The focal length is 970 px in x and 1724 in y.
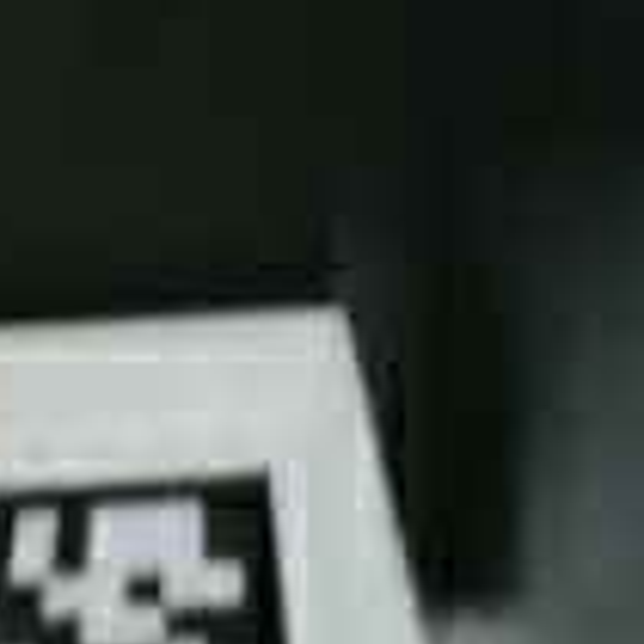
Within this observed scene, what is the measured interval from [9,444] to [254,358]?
21 millimetres

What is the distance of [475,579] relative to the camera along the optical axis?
97 millimetres

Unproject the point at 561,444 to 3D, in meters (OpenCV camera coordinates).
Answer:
(0.023, 0.006, 0.096)

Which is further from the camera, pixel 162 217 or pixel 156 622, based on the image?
pixel 162 217

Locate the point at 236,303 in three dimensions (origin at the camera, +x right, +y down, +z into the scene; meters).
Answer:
(-0.008, -0.001, 0.089)

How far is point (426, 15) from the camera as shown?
8.5 centimetres

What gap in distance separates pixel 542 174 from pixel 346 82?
0.061 ft

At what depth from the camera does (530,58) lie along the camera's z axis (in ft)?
0.29

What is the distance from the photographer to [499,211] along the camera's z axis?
9.0 centimetres

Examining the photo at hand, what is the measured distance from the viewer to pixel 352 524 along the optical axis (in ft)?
0.22

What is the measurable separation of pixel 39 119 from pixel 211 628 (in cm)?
3.5

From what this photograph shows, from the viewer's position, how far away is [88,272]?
3.38 inches

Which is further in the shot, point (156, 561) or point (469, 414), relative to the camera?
point (469, 414)

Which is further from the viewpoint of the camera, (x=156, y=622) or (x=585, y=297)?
(x=585, y=297)

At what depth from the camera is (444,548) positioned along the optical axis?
0.10m

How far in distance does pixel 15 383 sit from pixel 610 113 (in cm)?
5.4

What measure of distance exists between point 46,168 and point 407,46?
32 mm

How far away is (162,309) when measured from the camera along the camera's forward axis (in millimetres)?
88

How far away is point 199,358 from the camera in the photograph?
0.273ft

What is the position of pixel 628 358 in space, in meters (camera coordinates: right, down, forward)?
(0.028, 0.002, 0.095)
